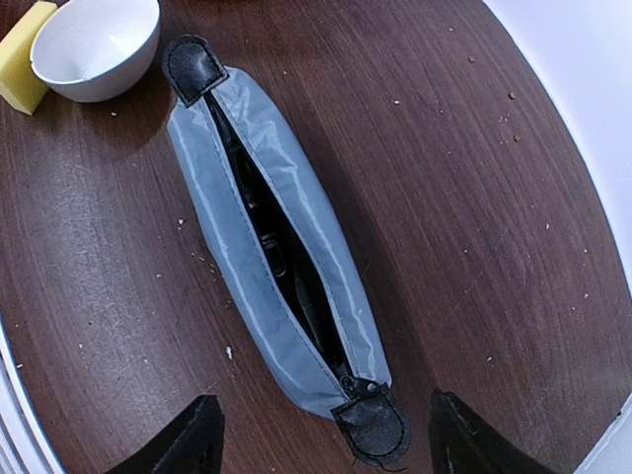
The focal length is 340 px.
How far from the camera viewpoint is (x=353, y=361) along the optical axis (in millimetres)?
159

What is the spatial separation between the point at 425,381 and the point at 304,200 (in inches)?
7.59

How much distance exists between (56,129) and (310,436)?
0.340 metres

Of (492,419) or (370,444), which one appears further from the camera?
(492,419)

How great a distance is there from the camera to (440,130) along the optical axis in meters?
0.316

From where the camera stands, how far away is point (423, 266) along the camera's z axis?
0.913ft

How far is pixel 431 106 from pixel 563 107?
273 mm

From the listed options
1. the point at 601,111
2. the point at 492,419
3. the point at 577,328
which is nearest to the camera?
the point at 492,419

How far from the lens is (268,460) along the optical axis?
0.215 meters

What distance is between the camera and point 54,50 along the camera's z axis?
7.70 inches

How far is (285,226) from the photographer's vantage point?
0.178 m

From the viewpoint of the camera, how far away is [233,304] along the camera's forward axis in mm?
236

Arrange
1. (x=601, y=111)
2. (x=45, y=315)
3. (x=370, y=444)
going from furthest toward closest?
(x=601, y=111) > (x=45, y=315) > (x=370, y=444)

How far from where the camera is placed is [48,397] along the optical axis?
182 millimetres

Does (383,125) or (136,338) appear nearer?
(136,338)

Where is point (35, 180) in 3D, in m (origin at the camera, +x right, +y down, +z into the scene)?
(-0.247, -0.047, 0.214)

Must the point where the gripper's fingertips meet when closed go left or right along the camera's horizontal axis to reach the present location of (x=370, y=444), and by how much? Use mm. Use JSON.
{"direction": "right", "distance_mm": 22}

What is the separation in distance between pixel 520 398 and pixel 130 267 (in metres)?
0.382

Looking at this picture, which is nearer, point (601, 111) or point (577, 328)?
point (577, 328)

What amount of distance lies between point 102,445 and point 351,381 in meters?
0.209

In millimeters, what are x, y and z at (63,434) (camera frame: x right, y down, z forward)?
(-205, 159, 179)

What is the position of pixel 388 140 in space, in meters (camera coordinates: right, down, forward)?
(0.062, -0.087, 0.297)

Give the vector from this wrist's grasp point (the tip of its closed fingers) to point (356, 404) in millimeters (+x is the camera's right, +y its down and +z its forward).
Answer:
(16, 29, 58)

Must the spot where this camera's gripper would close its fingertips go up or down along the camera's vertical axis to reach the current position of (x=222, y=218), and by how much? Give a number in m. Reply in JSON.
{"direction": "up", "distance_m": 0.063}

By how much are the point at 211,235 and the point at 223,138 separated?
5.2 centimetres

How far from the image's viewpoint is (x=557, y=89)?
394 millimetres

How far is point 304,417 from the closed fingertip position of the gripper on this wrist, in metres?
0.161
